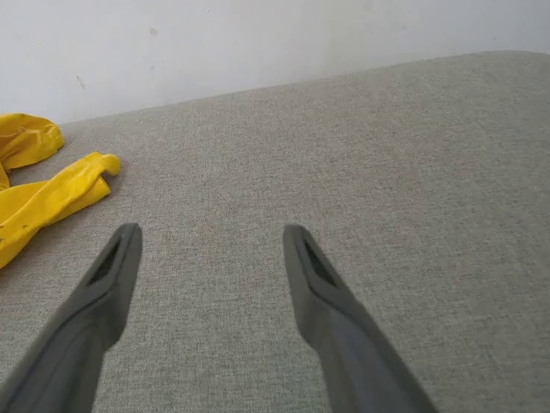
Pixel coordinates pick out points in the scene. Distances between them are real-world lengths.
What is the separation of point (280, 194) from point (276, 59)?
304 millimetres

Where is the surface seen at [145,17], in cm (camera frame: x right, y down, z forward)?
(-16.2, -23.8, 43.6)

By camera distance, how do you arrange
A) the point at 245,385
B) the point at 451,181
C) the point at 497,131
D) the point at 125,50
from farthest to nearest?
the point at 125,50, the point at 497,131, the point at 451,181, the point at 245,385

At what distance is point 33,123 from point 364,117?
306mm

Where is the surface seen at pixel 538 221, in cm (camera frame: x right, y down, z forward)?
(14.8, 0.8, 23.5)

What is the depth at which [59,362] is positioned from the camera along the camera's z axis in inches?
2.46

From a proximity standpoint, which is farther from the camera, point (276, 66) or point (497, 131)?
point (276, 66)

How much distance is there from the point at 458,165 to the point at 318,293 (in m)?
0.22

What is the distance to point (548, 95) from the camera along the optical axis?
1.110 ft

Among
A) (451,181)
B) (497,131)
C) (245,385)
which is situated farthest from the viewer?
(497,131)

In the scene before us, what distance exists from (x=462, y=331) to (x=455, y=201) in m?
0.09

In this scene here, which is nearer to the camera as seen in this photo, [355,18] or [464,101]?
[464,101]

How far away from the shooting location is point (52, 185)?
0.25m

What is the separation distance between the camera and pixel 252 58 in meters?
0.49

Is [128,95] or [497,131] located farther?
[128,95]

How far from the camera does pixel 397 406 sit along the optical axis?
68mm

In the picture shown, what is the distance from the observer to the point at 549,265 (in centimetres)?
21.3

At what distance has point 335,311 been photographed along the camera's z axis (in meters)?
0.09

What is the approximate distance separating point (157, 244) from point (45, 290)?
7.3 cm

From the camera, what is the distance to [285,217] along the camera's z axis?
0.797 feet

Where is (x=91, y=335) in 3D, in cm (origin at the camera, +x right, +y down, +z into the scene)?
(-3.7, 2.6, 7.2)

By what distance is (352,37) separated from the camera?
48.8 cm

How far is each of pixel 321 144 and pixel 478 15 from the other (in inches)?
13.46
